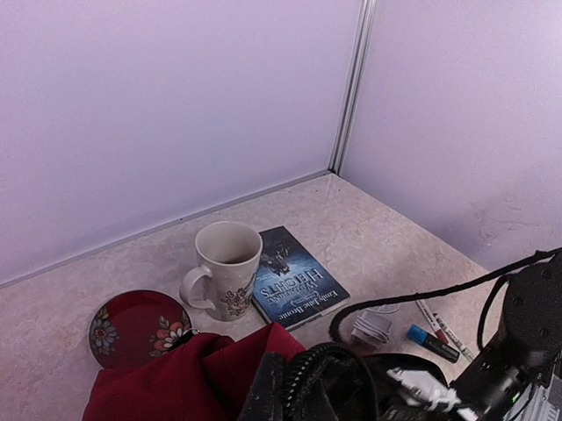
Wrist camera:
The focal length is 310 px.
1. Which is the far one, the spot at (456, 123) or the red flowered saucer at (136, 329)? Tell me briefly. It may not be in the frame, in which case answer "N/A".
I think the spot at (456, 123).
2. Locate the dark-blue paperback with one point. It may not be in the frame, in which case answer "N/A".
(294, 285)
3. How far from the camera would you say the cream mug at (226, 267) is? Tell me briefly. It may not be in the frame, in which case answer "N/A".
381mm from the camera.
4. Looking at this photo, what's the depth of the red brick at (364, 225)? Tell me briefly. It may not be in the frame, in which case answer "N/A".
N/A
